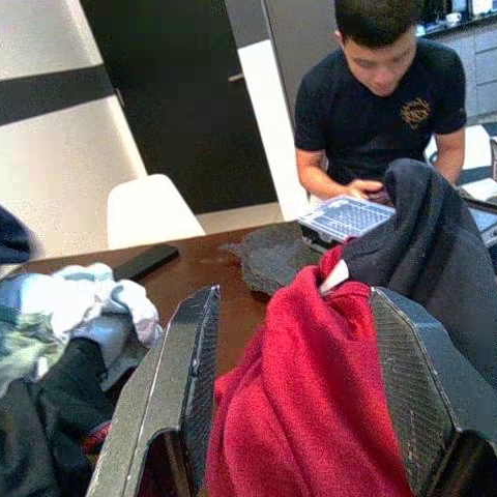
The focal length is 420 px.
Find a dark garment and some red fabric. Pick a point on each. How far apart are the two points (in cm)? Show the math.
Dark garment: at (432, 108), depth ≈ 101.6 cm
Red fabric: at (303, 425), depth ≈ 16.6 cm
Gap across the image ≈ 56.4 cm
Depth gap = 101.6 - 16.6 = 85.0 cm
Distance = √(gap across the image² + depth gap²) = √(56.4² + 85.0²) = 102.0 cm
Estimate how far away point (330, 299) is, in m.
0.206
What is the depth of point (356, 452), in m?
0.146
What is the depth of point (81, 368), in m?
0.387
